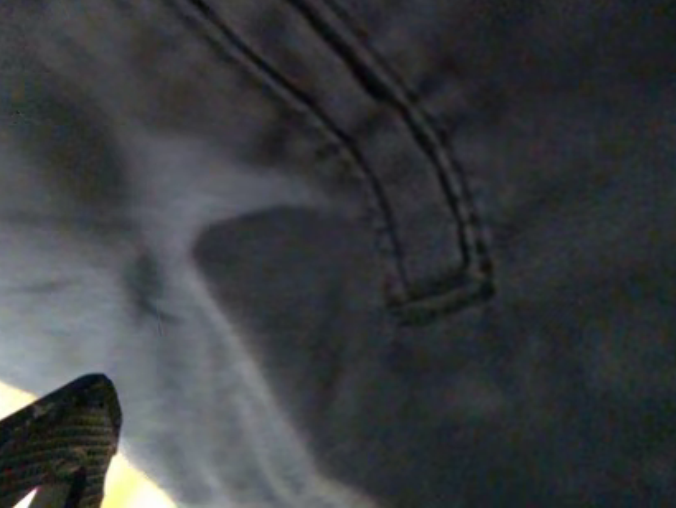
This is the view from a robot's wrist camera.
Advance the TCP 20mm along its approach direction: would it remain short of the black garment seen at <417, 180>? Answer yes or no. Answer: yes
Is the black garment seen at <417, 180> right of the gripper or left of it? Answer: Right!
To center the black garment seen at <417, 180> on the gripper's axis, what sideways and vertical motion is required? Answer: Right 11mm and up 29mm
